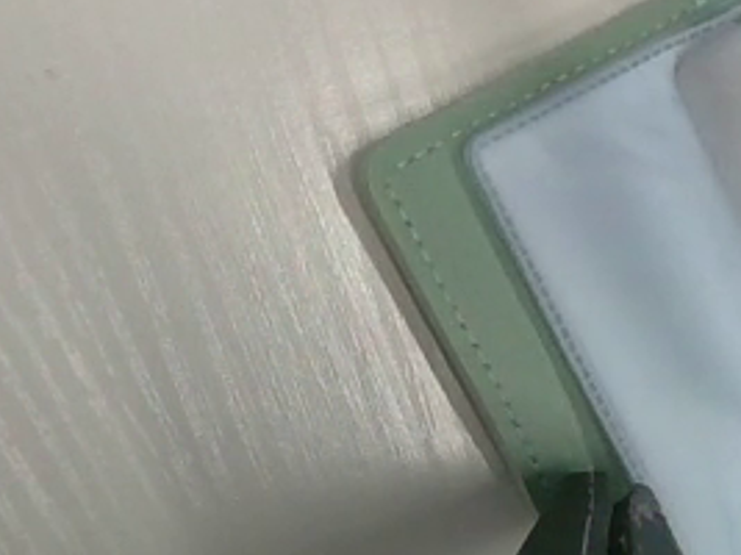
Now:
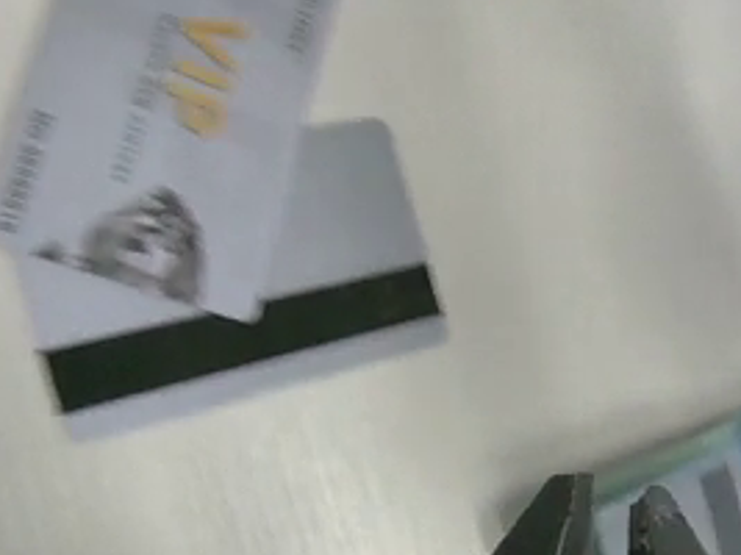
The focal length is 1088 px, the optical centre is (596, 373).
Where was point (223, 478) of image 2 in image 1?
out of view
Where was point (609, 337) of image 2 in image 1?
out of view
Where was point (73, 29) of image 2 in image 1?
out of view
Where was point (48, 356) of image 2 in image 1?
out of view
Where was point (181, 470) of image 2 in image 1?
out of view
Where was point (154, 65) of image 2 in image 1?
out of view
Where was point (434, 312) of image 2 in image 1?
out of view
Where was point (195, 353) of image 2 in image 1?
out of view
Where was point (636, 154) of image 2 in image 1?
out of view
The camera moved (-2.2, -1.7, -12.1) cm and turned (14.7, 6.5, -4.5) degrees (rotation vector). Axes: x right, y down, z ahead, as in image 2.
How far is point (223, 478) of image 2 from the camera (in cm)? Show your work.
Match in image 1: out of view, so can't triangulate
Depth by eye ~ 21.9 cm
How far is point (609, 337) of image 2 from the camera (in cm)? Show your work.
Match in image 1: out of view, so can't triangulate
Depth by eye ~ 27.9 cm
